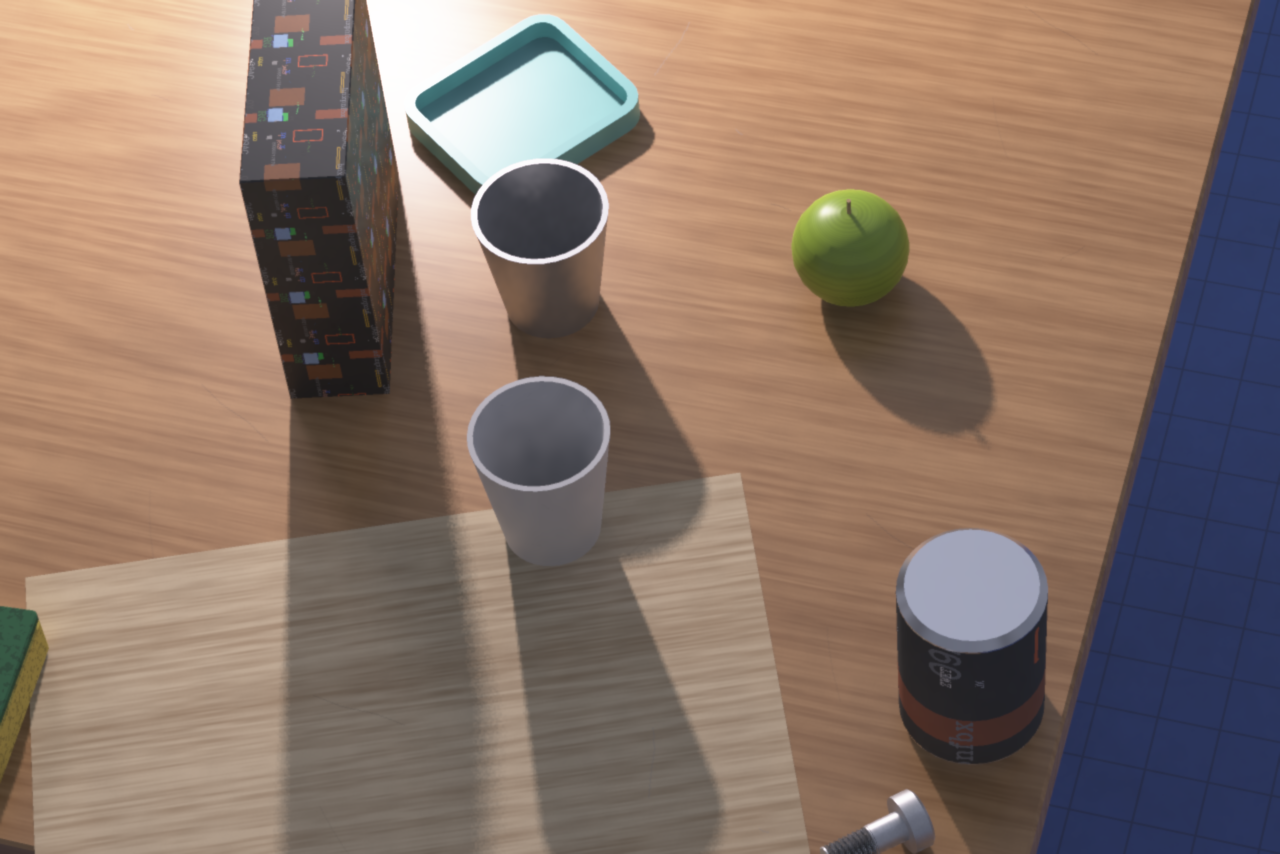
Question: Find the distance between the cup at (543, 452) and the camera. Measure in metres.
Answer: about 1.97 m

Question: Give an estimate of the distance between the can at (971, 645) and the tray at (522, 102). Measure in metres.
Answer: about 0.53 m

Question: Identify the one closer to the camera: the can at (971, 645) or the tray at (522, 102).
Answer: the can

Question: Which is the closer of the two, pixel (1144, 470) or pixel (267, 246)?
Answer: pixel (267, 246)

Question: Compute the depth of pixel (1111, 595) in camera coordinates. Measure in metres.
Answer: about 2.71 m

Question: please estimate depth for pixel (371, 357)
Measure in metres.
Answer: about 2.01 m

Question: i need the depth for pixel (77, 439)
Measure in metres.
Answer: about 2.03 m

